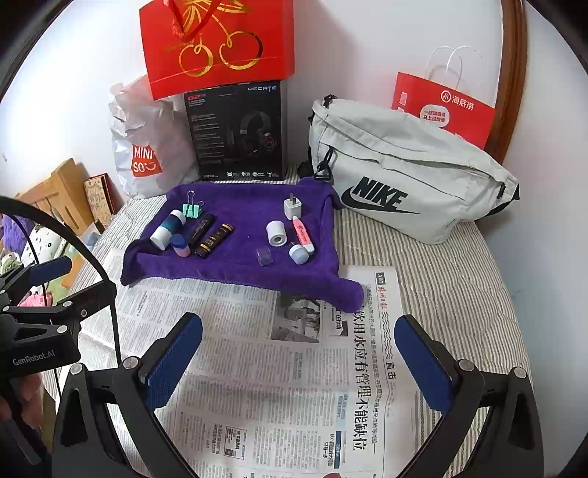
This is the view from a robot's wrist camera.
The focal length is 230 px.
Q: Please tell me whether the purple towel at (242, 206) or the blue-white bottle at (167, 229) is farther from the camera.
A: purple towel
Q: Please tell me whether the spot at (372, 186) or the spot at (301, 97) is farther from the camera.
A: spot at (301, 97)
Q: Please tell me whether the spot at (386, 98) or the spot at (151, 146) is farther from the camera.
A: spot at (386, 98)
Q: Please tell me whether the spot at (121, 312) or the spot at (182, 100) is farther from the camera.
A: spot at (182, 100)
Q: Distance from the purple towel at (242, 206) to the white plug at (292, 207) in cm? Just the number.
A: 11.2
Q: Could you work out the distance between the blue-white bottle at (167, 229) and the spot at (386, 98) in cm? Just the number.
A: 53.9
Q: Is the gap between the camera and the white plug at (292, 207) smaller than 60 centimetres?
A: yes
